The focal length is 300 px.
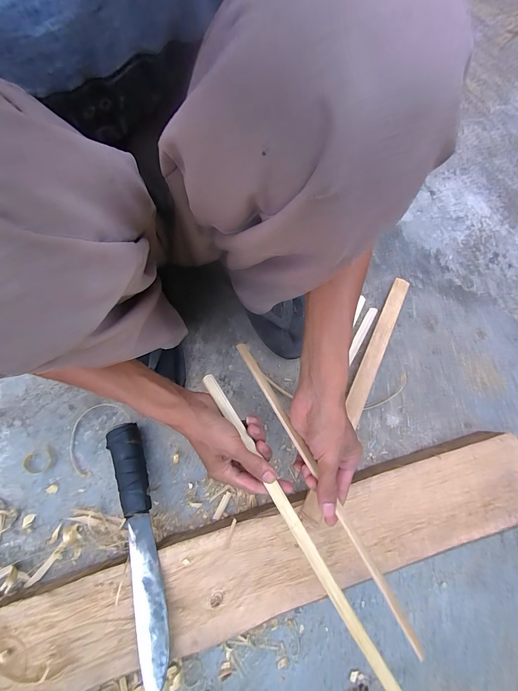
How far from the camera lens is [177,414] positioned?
1.103 feet

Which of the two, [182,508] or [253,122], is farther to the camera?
[182,508]

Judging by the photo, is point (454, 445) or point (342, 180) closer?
point (342, 180)

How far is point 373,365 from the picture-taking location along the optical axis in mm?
496

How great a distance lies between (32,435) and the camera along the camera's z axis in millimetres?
486

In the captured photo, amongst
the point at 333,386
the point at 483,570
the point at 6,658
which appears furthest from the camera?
the point at 483,570

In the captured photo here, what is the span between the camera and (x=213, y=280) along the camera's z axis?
1.793 ft

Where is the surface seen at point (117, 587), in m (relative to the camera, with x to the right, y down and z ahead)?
(-0.180, 0.307, 0.386)

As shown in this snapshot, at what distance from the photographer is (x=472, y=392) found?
0.51 metres

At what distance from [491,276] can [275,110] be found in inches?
24.91

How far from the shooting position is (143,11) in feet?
0.57

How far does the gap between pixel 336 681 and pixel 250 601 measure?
16.7cm

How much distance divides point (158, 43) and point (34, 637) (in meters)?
0.61

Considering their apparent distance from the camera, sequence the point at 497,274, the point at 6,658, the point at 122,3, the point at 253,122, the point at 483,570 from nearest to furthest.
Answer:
1. the point at 253,122
2. the point at 122,3
3. the point at 6,658
4. the point at 483,570
5. the point at 497,274

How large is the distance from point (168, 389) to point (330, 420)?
7.20 inches

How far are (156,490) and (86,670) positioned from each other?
20.1 centimetres

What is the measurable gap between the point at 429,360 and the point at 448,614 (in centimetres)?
36.7

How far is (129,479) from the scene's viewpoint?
426mm

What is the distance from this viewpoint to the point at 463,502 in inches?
16.40

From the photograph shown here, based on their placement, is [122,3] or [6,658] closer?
[122,3]

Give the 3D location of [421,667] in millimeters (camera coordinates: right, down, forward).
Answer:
(217, 428, 405)

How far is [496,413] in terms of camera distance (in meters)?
0.50

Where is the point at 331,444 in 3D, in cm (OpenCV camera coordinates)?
(7.6, 10.4, 31.8)
